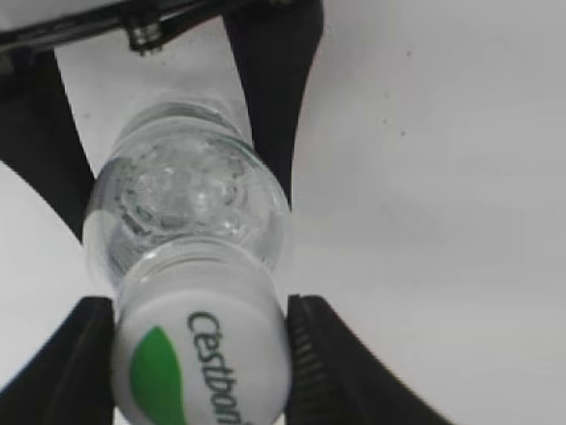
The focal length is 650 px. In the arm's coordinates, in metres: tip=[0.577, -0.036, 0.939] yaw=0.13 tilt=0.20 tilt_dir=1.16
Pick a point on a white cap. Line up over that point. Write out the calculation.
White cap: pixel (200, 355)
Where the gripper would land: (202, 347)
Offset right in the image ≈ -0.002 m
Offset up in the image ≈ 0.007 m
Image right, in the arm's axes = (cos(yaw), sin(yaw)) = (cos(0.13), sin(0.13)) = (0.992, 0.130)
Image up, in the arm's axes = (-sin(yaw), cos(yaw)) = (-0.130, 0.992)
Move = offset right · image right + offset up · image up = -0.002 · (0.992, 0.130) + 0.007 · (-0.130, 0.992) = (-0.003, 0.007) m
Goal = tip + move = (0.577, -0.036) + (-0.003, 0.007) = (0.574, -0.029) m
Distance to move = √((-0.003)² + 0.007²) = 0.008 m
Lined up before moving (within 0.02 m)? 0.008 < 0.02, so yes
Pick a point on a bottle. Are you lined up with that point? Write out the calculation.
Bottle: pixel (186, 225)
Where the gripper would land: (202, 347)
Offset right in the image ≈ 0.001 m
Offset up in the image ≈ 0.013 m
Image right, in the arm's axes = (cos(yaw), sin(yaw)) = (cos(0.13), sin(0.13)) = (0.992, 0.130)
Image up, in the arm's axes = (-sin(yaw), cos(yaw)) = (-0.130, 0.992)
Move = offset right · image right + offset up · image up = 0.001 · (0.992, 0.130) + 0.013 · (-0.130, 0.992) = (-0.001, 0.013) m
Goal = tip + move = (0.577, -0.036) + (-0.001, 0.013) = (0.576, -0.023) m
Distance to move = √((-0.001)² + 0.013²) = 0.013 m
Lined up (within 0.02 m)? 0.013 < 0.02, so yes
